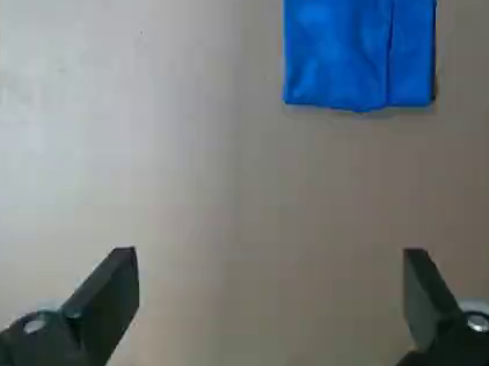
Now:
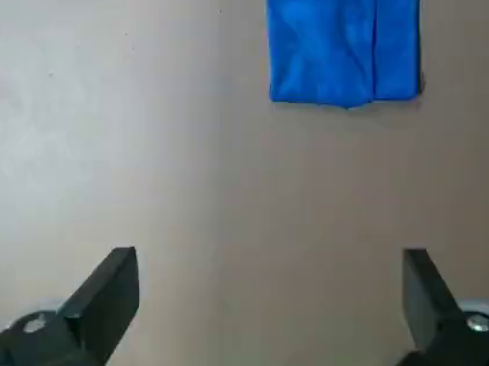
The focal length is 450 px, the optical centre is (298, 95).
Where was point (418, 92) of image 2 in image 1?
[432, 97]
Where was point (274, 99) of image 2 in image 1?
[287, 101]
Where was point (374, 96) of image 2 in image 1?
[389, 101]
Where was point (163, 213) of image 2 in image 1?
[172, 213]
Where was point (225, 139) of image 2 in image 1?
[236, 140]
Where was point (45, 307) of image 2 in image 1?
[46, 307]
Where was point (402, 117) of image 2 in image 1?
[415, 123]
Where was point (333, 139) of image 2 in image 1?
[345, 143]
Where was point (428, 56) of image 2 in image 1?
[442, 62]
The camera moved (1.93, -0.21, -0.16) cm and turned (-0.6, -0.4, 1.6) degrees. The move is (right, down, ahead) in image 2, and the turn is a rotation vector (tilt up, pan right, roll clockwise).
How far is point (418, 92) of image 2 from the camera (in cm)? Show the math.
Same point in image 1: (432, 97)
Lens distortion: small
Without the rotation = (432, 97) rotated by (0.6, 0.4, -1.6) degrees = (435, 88)
Disparity in x = 435 - 418 = 17 px
Pixels from centre = 435 - 298 = 137 px
Depth = (focal length · move right - pixels from centre · move ahead) / disparity = (450 · 1.93 - 137 · (-0.16)) / 17 = (868.5 - (-21.92)) / 17 = 890.42 / 17 = 52.4 cm
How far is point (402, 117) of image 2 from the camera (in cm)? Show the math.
Same point in image 1: (415, 123)
Lens distortion: small
Without the rotation = (415, 123) rotated by (0.6, 0.4, -1.6) degrees = (419, 115)
Disparity in x = 419 - 402 = 17 px
Pixels from centre = 419 - 298 = 121 px
Depth = (focal length · move right - pixels from centre · move ahead) / disparity = (450 · 1.93 - 121 · (-0.16)) / 17 = (868.5 - (-19.36)) / 17 = 887.86 / 17 = 52.2 cm
